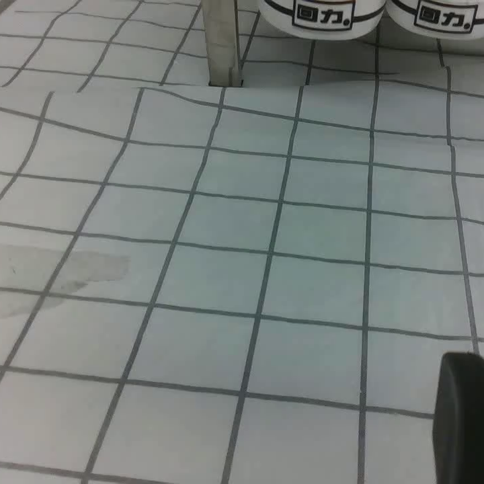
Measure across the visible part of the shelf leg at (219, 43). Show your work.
Physical span ≈ 2.1 cm
Opposite edges: (205, 45), (239, 41)
Apparent span = √((239 - 205)² + (45 - 41)²) = 34 px
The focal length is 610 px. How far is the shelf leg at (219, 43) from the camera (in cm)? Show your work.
Depth = focal length × physical span / apparent span = 610 × 2.1 / 34 = 37.7 cm
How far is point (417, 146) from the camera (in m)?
0.365
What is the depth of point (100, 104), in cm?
36.6
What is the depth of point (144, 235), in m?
0.303
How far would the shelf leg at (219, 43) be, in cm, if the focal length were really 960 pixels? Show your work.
Depth = focal length × physical span / apparent span = 960 × 2.1 / 34 = 59.3 cm
